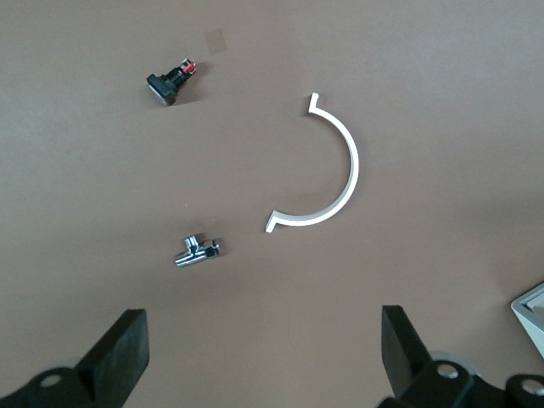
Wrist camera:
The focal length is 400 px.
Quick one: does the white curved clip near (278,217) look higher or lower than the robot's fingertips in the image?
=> higher
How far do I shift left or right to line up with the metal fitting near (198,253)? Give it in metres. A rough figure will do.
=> left by 0.12
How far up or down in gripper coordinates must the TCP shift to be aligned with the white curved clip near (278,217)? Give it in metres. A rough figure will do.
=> down by 0.04
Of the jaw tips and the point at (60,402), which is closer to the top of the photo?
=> the jaw tips
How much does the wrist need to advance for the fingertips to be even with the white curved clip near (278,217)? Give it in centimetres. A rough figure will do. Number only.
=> 36
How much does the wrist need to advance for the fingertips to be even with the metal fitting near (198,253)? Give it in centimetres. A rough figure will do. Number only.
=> 37
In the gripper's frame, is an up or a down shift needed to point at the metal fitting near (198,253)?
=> down
